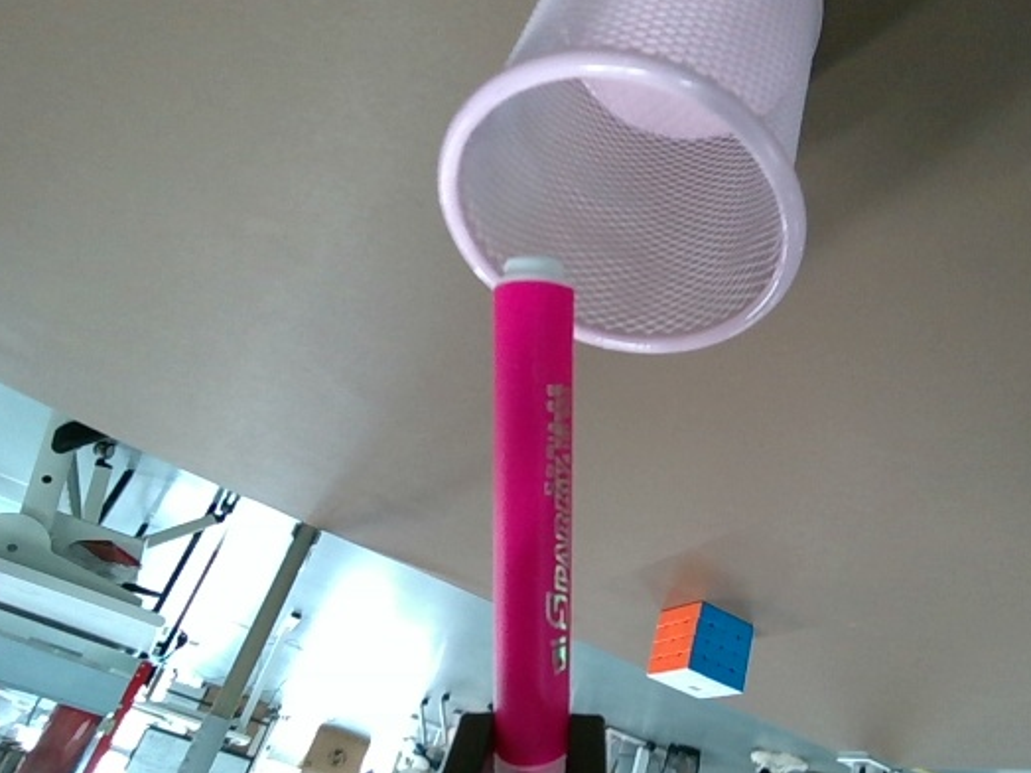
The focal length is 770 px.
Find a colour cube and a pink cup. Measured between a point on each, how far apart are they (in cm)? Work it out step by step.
Colour cube: at (698, 647), depth ≈ 62.5 cm
Pink cup: at (631, 206), depth ≈ 23.0 cm
Difference in the image plane ≈ 24.0 cm
Depth difference = 62.5 - 23.0 = 39.5 cm
Distance = √(difference in the image plane² + depth difference²) = √(24.0² + 39.5²) = 46.2 cm
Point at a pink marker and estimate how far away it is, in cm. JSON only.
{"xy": [535, 521], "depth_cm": 14.0}
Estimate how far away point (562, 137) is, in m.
0.218
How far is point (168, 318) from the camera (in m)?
0.464
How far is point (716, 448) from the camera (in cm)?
43.4
